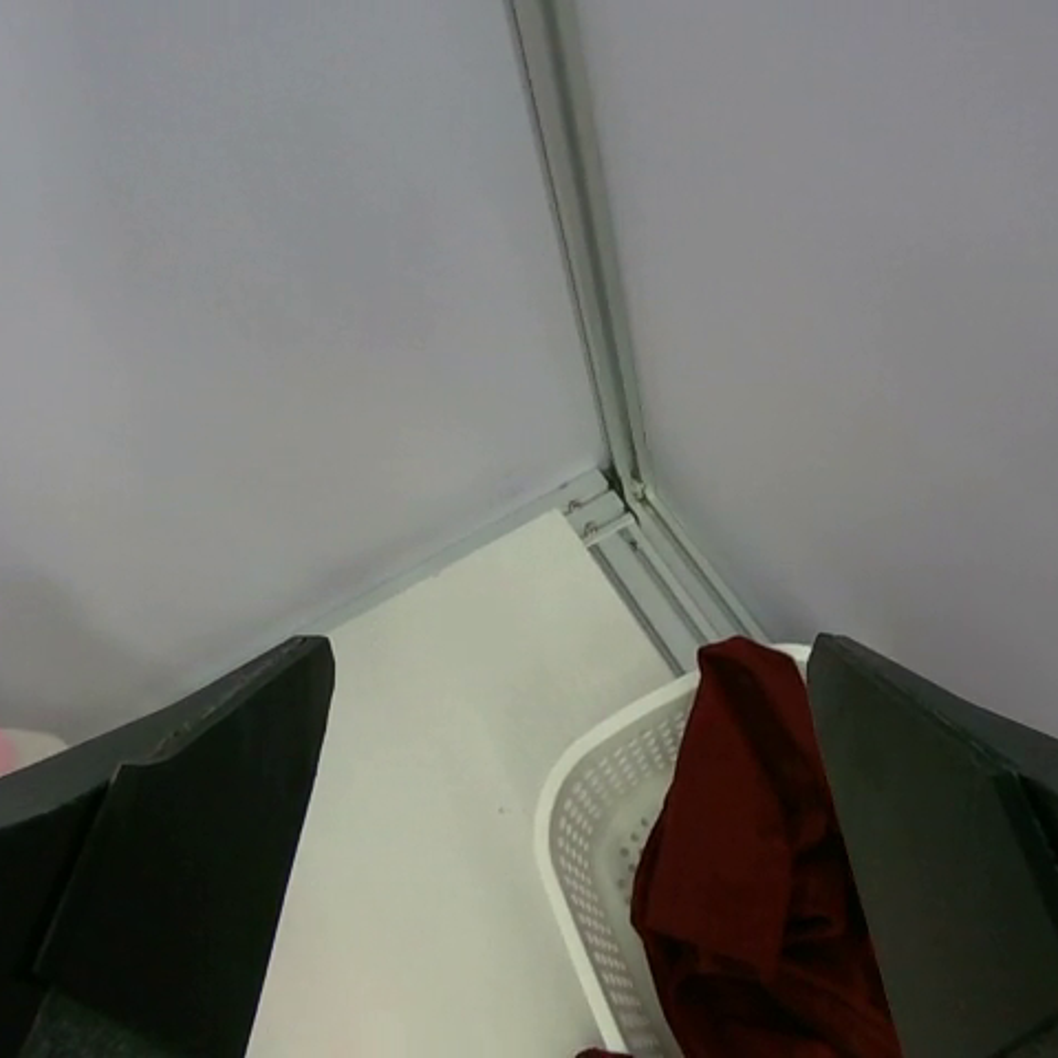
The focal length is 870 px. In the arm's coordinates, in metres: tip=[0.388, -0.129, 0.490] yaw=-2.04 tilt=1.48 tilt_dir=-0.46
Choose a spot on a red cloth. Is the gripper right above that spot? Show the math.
Red cloth: pixel (746, 909)
Where the gripper would land: (704, 990)
Gap right in the picture ≈ 0.029 m
Gap up in the picture ≈ 0.037 m
Picture right, in the arm's axes = (cos(yaw), sin(yaw)) = (cos(-2.04), sin(-2.04)) = (-0.452, -0.892)
Picture up, in the arm's axes = (-sin(yaw), cos(yaw)) = (0.892, -0.452)
Move = gap right * picture right + gap up * picture up = 0.029 * (-0.452, -0.892) + 0.037 * (0.892, -0.452) = (0.020, -0.043) m
Target = tip + move = (0.388, -0.129) + (0.020, -0.043) = (0.408, -0.172) m
Length of the move = sqrt(0.020^2 + (-0.043)^2) = 0.047 m
Lined up (within 0.02 m)? 0.047 >= 0.02, so no
